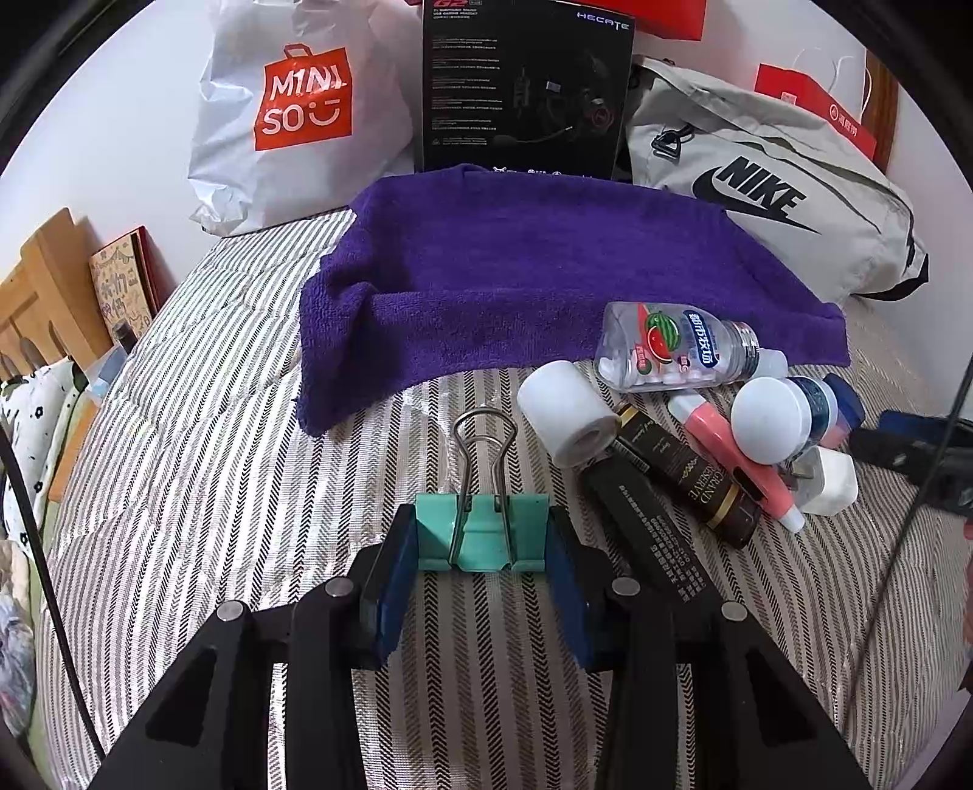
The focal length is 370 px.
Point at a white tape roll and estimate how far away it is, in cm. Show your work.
Location: (559, 401)
Edge pixels: (536, 369), (596, 454)
Span in pixels = √((596 - 536)² + (454 - 369)²) = 104 px
Real span ≈ 3.9 cm
Depth = focal length × real span / span in pixels = 370 × 3.9 / 104 = 13.9 cm
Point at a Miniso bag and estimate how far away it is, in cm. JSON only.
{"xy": [272, 146], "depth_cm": 21.2}
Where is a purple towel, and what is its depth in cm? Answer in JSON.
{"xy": [464, 267], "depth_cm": 21.9}
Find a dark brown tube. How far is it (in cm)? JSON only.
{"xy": [697, 484], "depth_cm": 12.4}
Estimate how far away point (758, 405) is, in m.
0.120
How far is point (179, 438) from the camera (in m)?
0.143
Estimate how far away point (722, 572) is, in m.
0.111
